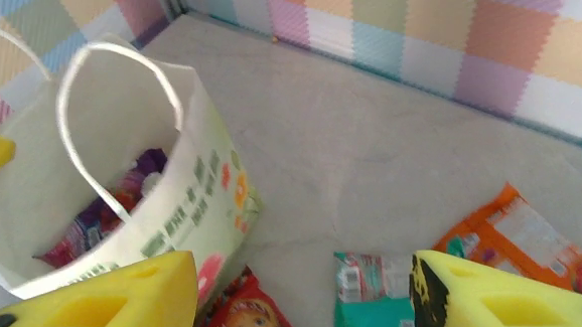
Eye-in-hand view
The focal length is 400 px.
Prompt: Which direction in the image should the teal packet @ (374, 311) move to be in line with the gripper? Say right or left.
Response: Left

Prompt: Getting the teal packet @ (374, 311) to the orange packet @ (505, 235) means moving it which way on screen, right or left?
Response: Right

Prompt: The direction from the teal packet @ (374, 311) to the orange packet @ (505, 235) in the image: down or up?
Response: Up

